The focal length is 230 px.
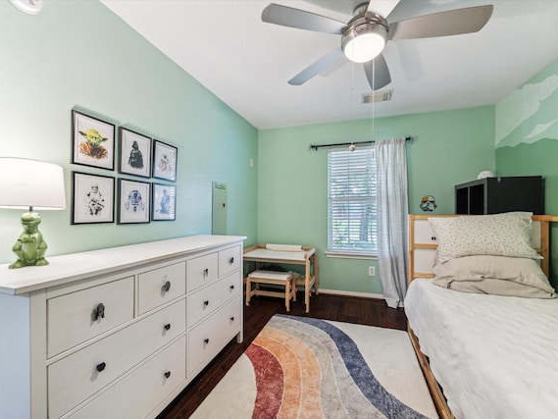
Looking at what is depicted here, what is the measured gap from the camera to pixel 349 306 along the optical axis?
2.99 m

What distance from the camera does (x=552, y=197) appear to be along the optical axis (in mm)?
2025

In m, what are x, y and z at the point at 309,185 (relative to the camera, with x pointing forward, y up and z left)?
(3.56, 0.36, -0.46)

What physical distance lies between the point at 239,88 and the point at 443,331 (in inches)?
104

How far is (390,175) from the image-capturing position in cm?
309

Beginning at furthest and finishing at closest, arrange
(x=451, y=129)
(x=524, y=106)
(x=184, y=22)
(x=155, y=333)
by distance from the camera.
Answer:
(x=451, y=129) > (x=524, y=106) > (x=184, y=22) > (x=155, y=333)

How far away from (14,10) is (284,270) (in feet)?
10.8

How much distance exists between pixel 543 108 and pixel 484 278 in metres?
1.71

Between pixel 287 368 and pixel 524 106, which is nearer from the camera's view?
pixel 287 368

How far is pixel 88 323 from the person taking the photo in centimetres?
96

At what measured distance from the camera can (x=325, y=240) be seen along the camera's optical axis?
11.4 ft

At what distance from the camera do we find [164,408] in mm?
1358

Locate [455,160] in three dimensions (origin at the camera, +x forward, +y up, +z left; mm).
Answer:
(2999, 627, -2254)

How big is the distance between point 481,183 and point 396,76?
4.52 ft

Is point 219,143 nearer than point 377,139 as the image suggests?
Yes

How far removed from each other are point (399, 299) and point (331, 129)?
2.50 metres

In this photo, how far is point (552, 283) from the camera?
6.18ft

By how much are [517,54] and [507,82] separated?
1.84 feet

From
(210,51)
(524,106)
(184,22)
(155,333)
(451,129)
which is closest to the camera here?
(155,333)

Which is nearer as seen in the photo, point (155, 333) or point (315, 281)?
point (155, 333)

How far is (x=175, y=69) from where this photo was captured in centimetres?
205

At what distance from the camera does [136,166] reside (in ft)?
5.70

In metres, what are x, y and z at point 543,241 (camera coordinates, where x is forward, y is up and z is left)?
(1.92, -0.26, -2.16)
